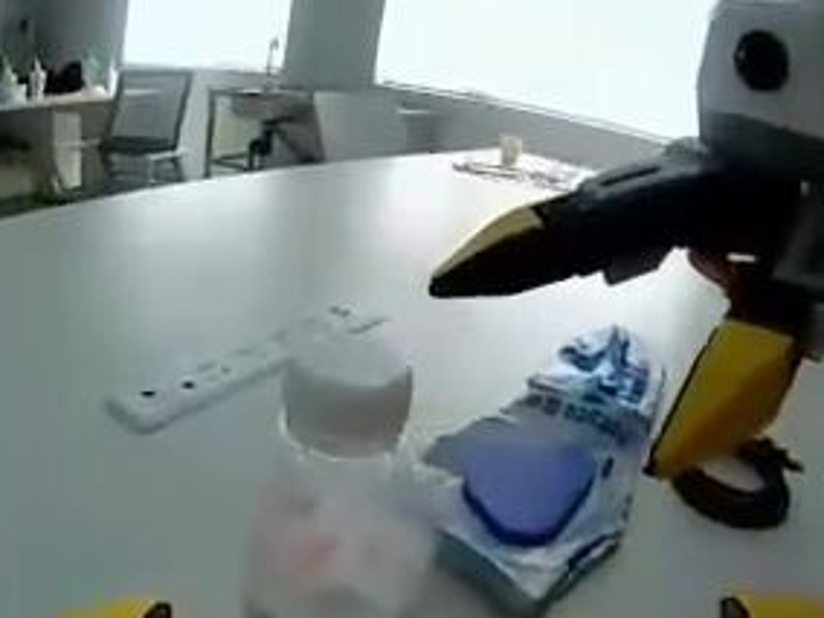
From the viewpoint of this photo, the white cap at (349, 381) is 0.140 meters away.
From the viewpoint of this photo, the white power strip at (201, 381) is 0.451 meters away.
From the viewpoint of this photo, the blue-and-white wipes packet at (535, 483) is 0.389 meters away.
